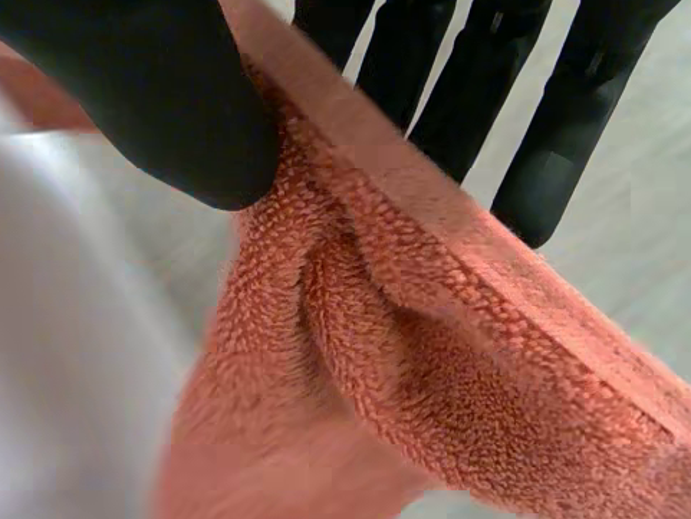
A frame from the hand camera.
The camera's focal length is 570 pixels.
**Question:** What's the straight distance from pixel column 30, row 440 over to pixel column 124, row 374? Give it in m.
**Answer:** Around 0.132 m.

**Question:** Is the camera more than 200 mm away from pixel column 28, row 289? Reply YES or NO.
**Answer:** YES

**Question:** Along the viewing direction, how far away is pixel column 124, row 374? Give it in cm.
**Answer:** I'd say 51.0 cm.

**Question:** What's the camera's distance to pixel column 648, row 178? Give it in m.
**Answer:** 0.510 m, roughly.

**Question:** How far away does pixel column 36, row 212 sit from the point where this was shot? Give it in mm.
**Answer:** The depth is 562 mm.

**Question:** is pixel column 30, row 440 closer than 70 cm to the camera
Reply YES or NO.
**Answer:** YES

